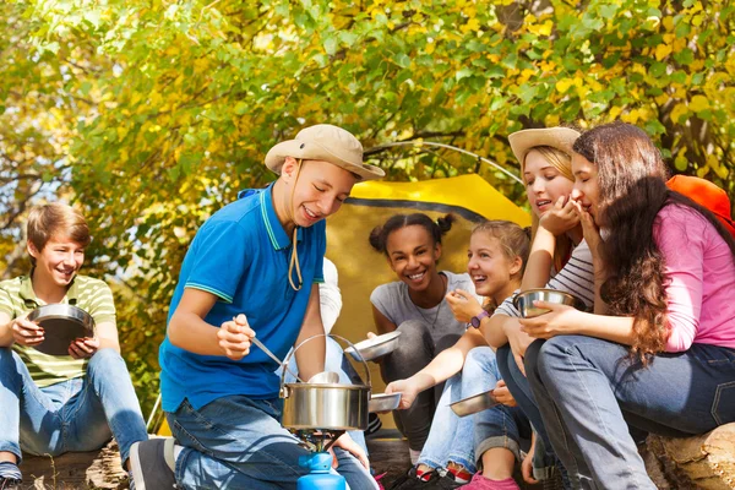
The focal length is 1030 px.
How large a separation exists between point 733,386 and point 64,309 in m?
2.54

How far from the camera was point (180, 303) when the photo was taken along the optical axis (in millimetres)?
3033

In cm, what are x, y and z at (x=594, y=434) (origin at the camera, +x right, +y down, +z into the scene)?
(59, 49, 266)

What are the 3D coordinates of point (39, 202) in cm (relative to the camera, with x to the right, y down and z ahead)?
(-276, -36, 865)

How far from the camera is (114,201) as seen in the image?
6859mm

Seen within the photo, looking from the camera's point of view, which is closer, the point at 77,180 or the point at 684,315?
the point at 684,315

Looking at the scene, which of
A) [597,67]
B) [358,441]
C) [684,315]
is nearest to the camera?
[684,315]

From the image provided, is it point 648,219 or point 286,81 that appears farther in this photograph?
point 286,81

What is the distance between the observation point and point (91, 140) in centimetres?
623

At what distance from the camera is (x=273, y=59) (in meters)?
5.87

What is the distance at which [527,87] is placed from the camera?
5.19 m

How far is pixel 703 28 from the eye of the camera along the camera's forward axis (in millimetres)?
5453

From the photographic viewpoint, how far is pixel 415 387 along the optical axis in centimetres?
376

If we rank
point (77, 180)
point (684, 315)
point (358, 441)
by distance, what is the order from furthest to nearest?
point (77, 180)
point (358, 441)
point (684, 315)

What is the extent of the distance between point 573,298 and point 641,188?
0.39 meters

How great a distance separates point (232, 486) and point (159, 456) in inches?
15.1

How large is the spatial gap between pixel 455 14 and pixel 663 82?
1.16m

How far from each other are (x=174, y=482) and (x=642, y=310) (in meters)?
1.58

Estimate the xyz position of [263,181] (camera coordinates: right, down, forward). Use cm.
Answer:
(-67, -41, 668)

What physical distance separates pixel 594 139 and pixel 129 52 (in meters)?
3.60

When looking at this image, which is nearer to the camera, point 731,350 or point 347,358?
point 731,350

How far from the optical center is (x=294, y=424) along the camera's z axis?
287cm

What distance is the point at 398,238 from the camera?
4.56 meters
